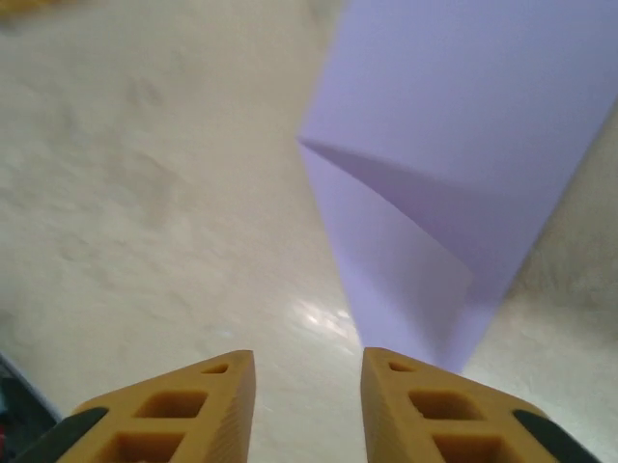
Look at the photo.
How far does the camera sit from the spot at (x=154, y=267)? The camera is 224mm from the spot at (x=154, y=267).
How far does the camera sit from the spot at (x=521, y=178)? The camera is 123mm from the spot at (x=521, y=178).
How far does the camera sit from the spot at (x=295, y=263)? The camera is 172mm from the spot at (x=295, y=263).
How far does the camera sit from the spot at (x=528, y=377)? The camera is 126mm from the spot at (x=528, y=377).
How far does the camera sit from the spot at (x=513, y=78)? The camera is 123mm from the spot at (x=513, y=78).
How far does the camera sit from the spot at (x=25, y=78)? The camera is 292mm from the spot at (x=25, y=78).
